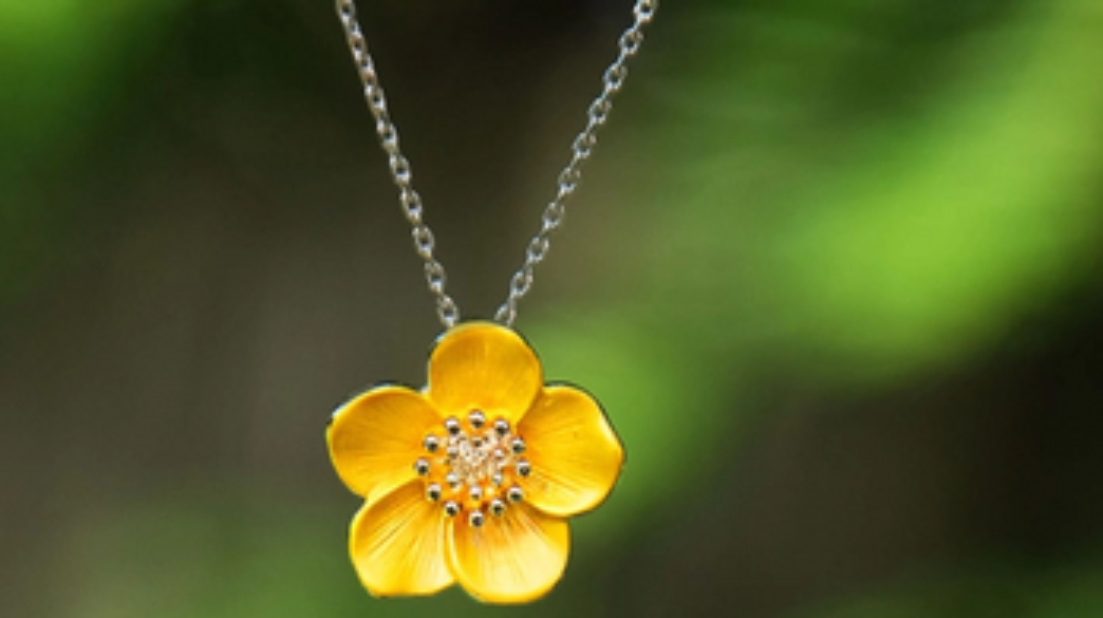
Q1. How wide does the yellow flower pendant measure, in millimeters? Digits only.
A1. 15

Q2. How far is the flower petal at (568, 451) located from the yellow flower pendant at (473, 470), in millimeters? Digits only.
A2. 5

